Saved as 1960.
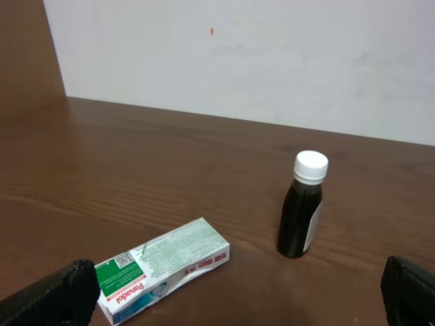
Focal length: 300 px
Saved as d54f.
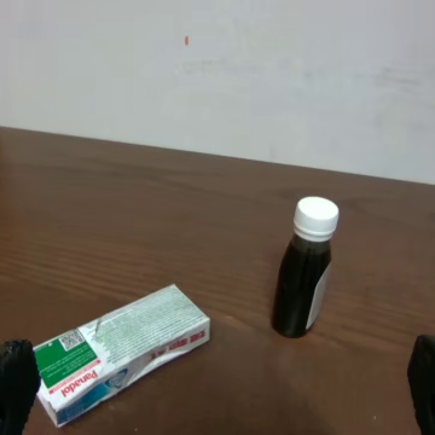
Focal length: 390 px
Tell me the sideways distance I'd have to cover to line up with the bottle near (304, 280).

6.6 cm to the right.

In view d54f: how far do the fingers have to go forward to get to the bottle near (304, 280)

17.0 cm.

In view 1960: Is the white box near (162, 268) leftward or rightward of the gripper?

Left.

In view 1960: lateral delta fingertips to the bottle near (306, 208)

7.0 cm to the right.

